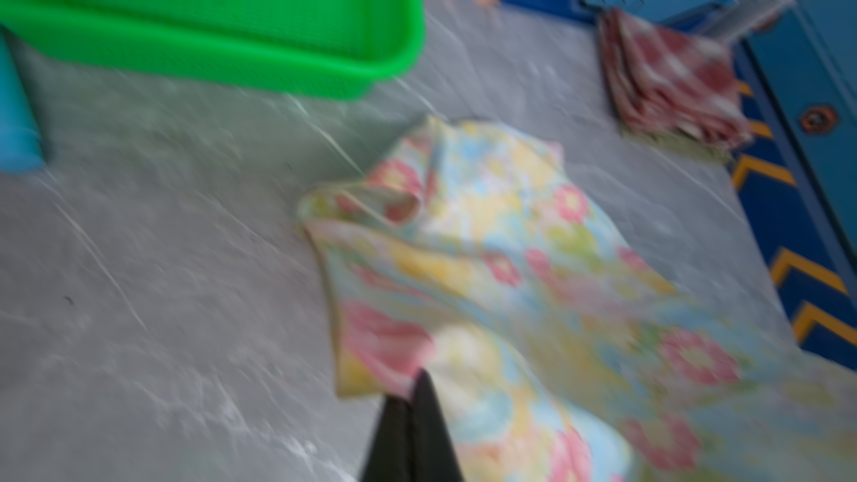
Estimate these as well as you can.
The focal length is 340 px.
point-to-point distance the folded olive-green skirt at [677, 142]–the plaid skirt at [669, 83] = 0.095 m.
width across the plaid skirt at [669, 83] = 0.215 m.
